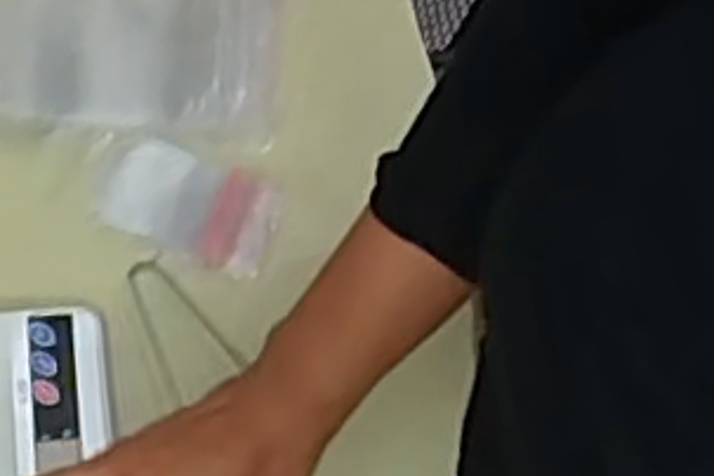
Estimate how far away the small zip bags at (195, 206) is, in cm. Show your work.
Endpoints: (101, 172), (273, 231)
Real size ≈ 9.8 cm
Apparent size = √((273 − 101)² + (231 − 172)²) = 182 px
Focal length ≈ 1370 px
Depth = focal length × real size ÷ apparent size = 1370 × 9.8 ÷ 182 = 73.8 cm
